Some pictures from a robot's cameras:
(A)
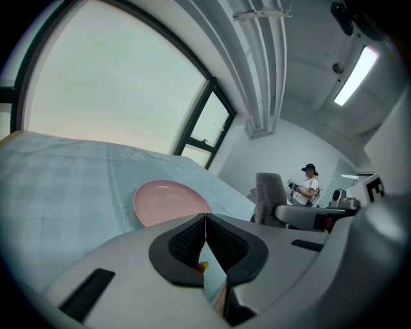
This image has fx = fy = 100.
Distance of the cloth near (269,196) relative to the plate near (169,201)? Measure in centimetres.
29.3 cm.

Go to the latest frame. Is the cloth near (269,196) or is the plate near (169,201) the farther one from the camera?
The plate.

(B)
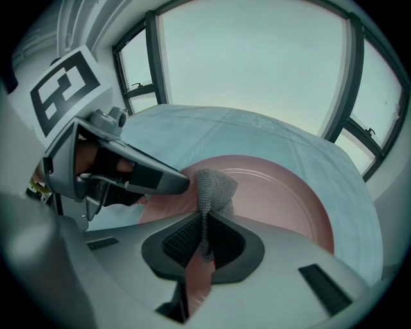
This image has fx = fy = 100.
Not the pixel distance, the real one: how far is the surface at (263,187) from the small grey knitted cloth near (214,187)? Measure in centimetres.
8.9 cm.

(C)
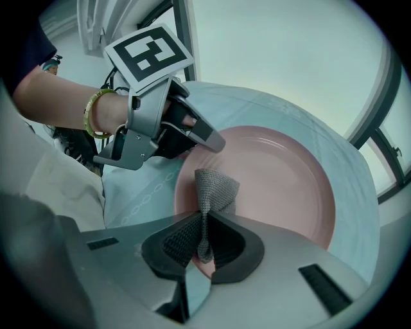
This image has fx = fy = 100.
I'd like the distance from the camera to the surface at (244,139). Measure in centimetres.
18.3 cm.

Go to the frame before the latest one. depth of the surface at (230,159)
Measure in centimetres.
15.9 cm.

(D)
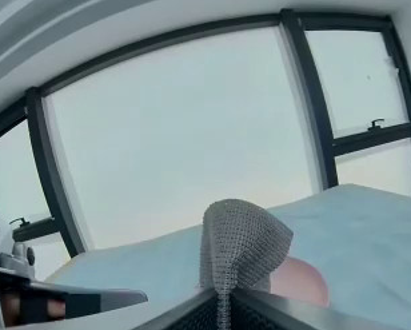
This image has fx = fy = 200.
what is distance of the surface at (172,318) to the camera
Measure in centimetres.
6.5 cm.

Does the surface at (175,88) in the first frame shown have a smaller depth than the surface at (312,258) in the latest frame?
No.

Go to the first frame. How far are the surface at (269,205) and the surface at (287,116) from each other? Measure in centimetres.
297.7 cm.

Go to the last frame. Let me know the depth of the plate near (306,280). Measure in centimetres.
29.9 cm.

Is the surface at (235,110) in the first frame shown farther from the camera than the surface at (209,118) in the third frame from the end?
Yes.

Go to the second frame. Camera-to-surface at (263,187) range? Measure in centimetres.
14.3 cm.

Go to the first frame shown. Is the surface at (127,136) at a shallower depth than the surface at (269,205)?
No.

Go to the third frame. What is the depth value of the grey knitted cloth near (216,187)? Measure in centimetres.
11.5 cm.

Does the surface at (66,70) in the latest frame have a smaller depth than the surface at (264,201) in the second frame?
No.

